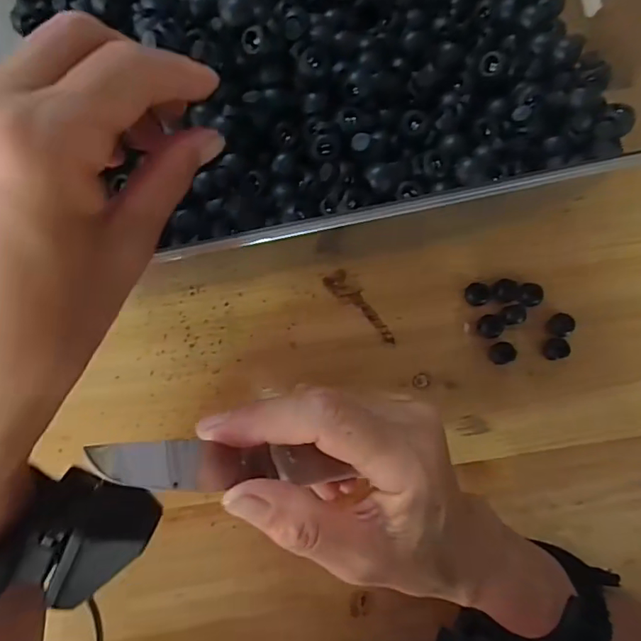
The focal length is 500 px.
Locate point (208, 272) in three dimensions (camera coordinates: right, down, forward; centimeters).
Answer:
(-7.7, -3.3, 34.6)

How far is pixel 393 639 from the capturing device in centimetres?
31.6

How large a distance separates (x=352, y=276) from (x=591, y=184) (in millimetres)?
179

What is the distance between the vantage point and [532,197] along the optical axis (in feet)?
1.12

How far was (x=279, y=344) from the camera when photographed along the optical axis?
34.3 cm

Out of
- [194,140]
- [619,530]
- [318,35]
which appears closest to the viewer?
[194,140]

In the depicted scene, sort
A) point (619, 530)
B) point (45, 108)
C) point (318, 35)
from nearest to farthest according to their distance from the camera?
point (45, 108) → point (318, 35) → point (619, 530)

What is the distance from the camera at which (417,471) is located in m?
0.18

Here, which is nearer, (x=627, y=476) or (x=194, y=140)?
(x=194, y=140)

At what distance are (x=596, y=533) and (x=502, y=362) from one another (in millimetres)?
124

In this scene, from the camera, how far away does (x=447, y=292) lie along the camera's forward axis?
343 mm

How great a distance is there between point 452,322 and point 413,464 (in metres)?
0.17

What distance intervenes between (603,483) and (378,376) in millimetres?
162

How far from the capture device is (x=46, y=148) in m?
0.13

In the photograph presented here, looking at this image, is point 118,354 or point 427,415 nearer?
point 427,415

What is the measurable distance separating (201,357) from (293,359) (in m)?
0.06

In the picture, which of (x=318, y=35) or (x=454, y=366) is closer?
(x=318, y=35)

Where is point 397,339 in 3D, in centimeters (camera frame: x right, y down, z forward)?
(5.2, 1.3, 34.1)

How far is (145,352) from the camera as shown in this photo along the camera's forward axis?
0.34 metres

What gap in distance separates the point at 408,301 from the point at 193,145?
0.654 feet

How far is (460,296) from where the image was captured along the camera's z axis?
341mm

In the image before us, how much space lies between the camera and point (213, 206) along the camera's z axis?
0.794 feet

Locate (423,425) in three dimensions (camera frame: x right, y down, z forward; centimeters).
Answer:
(4.0, 4.1, 19.6)
